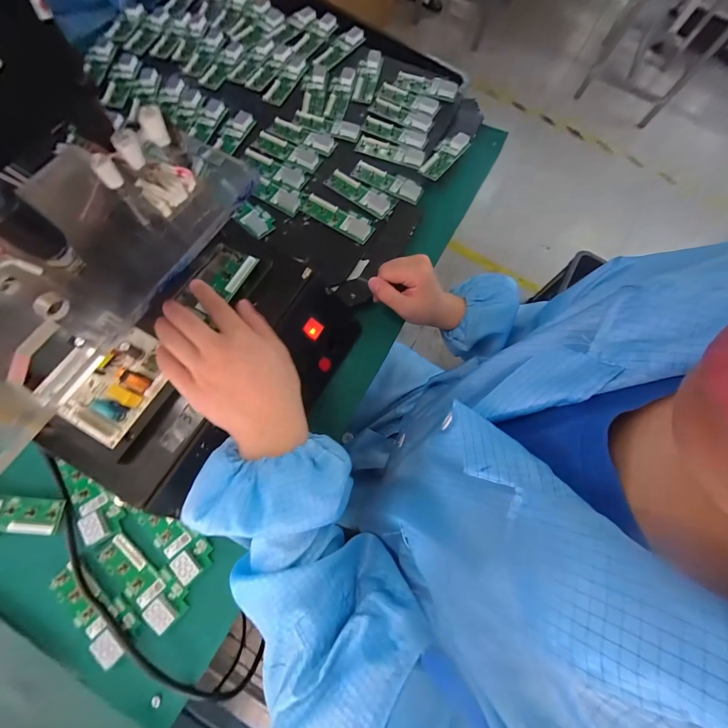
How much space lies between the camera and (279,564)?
235 millimetres

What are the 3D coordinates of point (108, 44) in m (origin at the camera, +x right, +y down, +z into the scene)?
(-0.395, -0.492, 0.494)

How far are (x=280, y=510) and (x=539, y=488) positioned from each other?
0.515 feet

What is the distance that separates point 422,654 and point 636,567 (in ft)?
0.436

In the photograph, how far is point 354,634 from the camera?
22.6cm

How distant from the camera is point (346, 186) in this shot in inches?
17.34

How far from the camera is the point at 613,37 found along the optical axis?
1608 mm

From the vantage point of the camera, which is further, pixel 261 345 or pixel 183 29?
pixel 183 29

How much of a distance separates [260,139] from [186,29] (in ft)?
0.878

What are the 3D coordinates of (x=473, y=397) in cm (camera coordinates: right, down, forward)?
(9.4, 2.9, 27.5)

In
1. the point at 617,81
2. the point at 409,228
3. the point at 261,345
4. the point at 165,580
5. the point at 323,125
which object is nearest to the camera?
the point at 261,345

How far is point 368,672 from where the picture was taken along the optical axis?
195mm

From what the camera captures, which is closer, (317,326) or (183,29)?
(317,326)

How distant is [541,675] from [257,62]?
0.763m

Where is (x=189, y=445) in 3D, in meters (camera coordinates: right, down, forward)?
(-0.149, 0.069, 0.274)

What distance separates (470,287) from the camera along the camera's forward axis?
1.338 ft

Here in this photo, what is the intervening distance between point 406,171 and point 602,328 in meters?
0.362

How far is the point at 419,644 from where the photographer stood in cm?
19.3

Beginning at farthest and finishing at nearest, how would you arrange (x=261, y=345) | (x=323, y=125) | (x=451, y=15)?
(x=451, y=15) → (x=323, y=125) → (x=261, y=345)

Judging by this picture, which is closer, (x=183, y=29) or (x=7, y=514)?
(x=7, y=514)

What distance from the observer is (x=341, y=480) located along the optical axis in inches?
9.57

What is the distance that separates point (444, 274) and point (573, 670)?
1.306m

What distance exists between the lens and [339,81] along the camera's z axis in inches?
19.63
